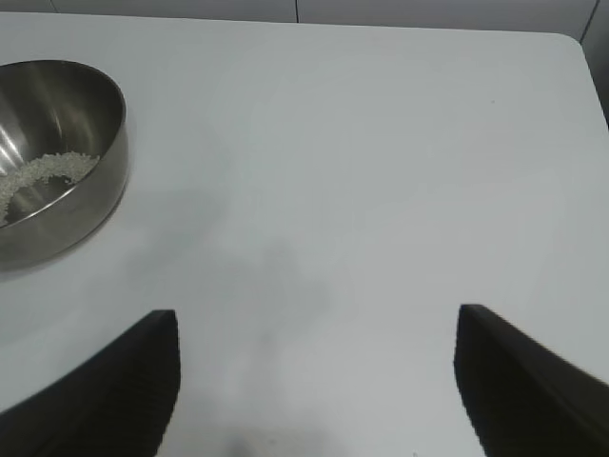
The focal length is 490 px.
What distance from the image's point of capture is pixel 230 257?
1.259 ft

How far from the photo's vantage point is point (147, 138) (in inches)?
18.86

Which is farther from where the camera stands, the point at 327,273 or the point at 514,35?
the point at 514,35

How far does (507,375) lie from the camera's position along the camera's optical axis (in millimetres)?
94

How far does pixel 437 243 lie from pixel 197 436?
0.740ft

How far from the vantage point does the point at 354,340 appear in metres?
0.337

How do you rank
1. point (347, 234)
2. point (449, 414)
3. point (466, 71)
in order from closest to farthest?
1. point (449, 414)
2. point (347, 234)
3. point (466, 71)

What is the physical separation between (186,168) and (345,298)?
0.649 feet

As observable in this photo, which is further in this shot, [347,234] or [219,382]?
[347,234]

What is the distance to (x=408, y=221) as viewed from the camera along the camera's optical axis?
0.408 m

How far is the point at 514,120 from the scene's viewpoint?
49.5cm

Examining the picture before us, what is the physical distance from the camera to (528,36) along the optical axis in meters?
0.604

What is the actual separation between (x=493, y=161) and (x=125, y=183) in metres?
0.332

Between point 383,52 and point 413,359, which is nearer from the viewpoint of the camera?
point 413,359

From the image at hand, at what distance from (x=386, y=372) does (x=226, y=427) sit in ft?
0.350

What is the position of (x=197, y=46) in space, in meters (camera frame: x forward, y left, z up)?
(0.595, 0.133, 0.208)

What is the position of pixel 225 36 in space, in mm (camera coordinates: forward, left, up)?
(611, 102, 226)

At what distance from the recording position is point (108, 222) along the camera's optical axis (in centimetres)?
40.7

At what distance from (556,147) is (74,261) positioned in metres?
0.437

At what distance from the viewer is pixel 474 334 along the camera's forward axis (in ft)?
0.356

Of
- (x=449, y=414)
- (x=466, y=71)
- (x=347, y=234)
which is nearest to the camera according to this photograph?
(x=449, y=414)

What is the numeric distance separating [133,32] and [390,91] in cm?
33.3

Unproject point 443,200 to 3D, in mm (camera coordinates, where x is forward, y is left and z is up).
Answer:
(424, -118, 15)
